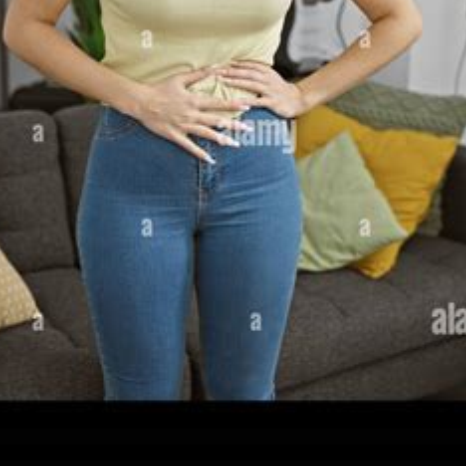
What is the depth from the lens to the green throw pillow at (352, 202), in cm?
210.2
